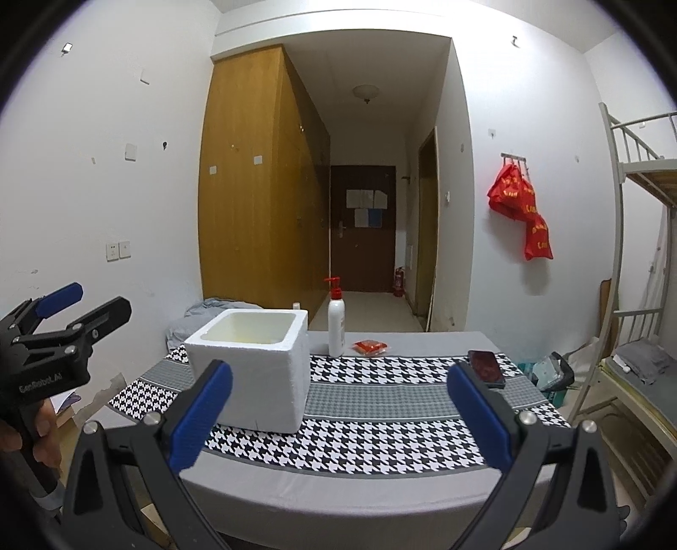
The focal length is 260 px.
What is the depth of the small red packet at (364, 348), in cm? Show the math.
Physical size ≈ 8.7 cm
Edges: (353, 348), (386, 348)
Size in pixels = 386 − 353 = 33 px
Distance = focal length × physical size ÷ size in pixels = 260 × 8.7 ÷ 33 = 68.5 cm
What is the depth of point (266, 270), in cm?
167.7
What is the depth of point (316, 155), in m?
2.809
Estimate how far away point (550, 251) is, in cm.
124.1
